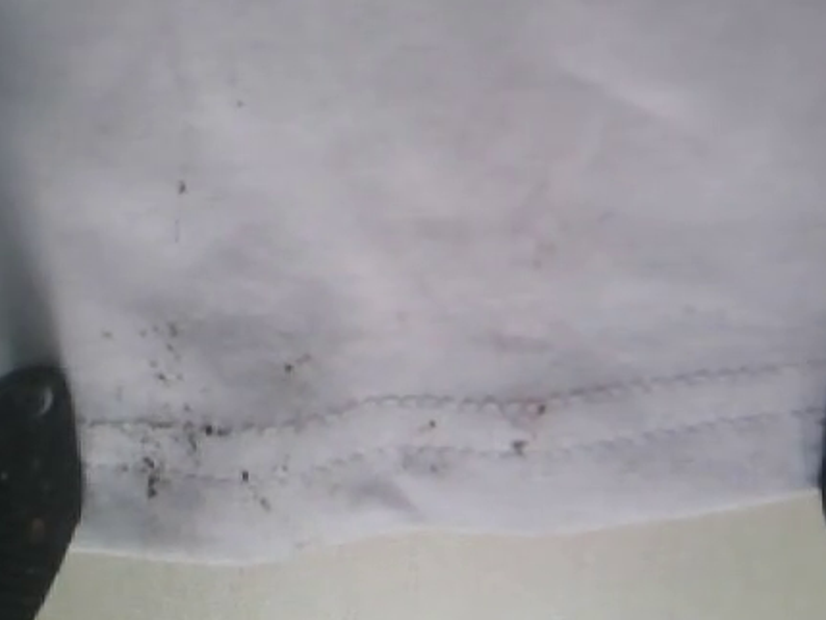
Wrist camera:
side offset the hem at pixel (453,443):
left by 0.1 cm
